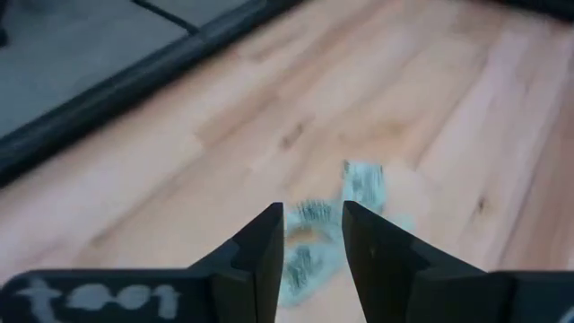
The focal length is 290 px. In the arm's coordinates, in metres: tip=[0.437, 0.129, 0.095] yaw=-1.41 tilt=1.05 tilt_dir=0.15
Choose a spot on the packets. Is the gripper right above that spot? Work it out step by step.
Packets: at (360, 183)
Going straight down, the gripper lands at: (303, 292)
Error right in the image ≈ 0.046 m
Error up in the image ≈ 0.078 m
Image right, in the arm's axes = (cos(yaw), sin(yaw)) = (cos(-1.41), sin(-1.41)) = (0.160, -0.987)
Image up, in the arm's axes = (-sin(yaw), cos(yaw)) = (0.987, 0.160)
Move = error right × image right + error up × image up = 0.046 × (0.160, -0.987) + 0.078 × (0.987, 0.160) = (0.084, -0.033) m
Target = tip + move = (0.437, 0.129) + (0.084, -0.033) = (0.521, 0.096) m
Length of the move = √(0.084² + (-0.033)²) = 0.090 m
Lined up (within 0.02 m)? 0.090 ≥ 0.02, so no
